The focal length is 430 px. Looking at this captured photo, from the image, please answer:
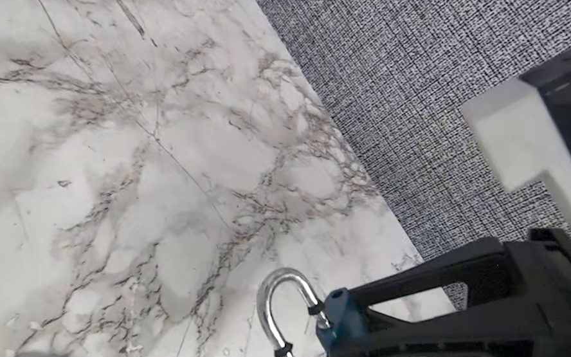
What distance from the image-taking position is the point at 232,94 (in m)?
0.472

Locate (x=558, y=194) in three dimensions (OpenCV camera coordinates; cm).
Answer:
(9.0, 0.6, 17.2)

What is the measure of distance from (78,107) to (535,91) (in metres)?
0.267

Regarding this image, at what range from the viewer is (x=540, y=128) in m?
0.167

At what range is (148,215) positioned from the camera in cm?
29.8

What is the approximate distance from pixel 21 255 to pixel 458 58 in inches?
23.12

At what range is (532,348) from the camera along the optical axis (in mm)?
173

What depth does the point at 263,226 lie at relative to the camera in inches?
15.65

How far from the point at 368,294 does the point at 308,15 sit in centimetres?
55.0

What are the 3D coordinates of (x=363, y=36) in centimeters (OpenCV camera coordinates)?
(10.3, -18.9, 67.6)

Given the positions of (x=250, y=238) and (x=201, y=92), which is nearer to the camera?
(x=250, y=238)

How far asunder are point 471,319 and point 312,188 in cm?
32.3

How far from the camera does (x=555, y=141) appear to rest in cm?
16.7

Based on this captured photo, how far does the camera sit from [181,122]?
381 mm

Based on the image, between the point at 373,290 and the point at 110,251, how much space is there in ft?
0.515

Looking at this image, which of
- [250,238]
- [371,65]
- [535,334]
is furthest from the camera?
[371,65]

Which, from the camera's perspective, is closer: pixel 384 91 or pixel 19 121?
pixel 19 121

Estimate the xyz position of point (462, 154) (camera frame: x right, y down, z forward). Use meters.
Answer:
(0.230, -0.028, 0.660)

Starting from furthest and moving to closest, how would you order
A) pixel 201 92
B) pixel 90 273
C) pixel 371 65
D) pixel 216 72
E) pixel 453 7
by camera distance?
1. pixel 371 65
2. pixel 453 7
3. pixel 216 72
4. pixel 201 92
5. pixel 90 273

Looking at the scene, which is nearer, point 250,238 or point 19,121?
point 19,121

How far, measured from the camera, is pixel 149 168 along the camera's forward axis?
323mm

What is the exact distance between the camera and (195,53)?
457 mm

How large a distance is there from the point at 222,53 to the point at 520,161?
1.269 feet
